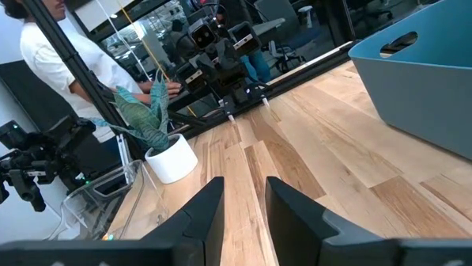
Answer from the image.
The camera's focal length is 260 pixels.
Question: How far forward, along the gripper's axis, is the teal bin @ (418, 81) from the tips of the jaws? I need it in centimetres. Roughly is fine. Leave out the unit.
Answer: 18

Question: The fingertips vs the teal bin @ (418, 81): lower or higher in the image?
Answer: lower

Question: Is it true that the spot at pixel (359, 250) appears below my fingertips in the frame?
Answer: yes

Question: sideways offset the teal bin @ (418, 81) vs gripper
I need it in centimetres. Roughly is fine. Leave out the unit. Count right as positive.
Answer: 19

